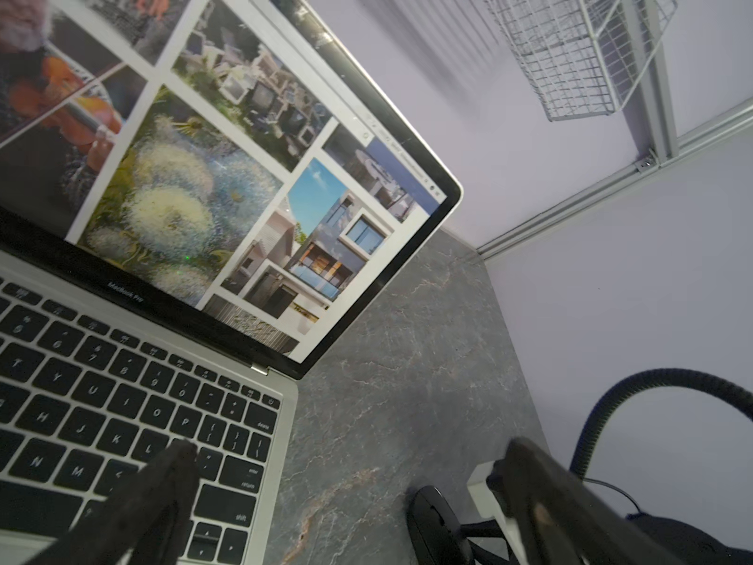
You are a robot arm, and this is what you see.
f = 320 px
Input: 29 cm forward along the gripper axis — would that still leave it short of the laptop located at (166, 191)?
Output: no
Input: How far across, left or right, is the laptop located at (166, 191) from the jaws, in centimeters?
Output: left: 11
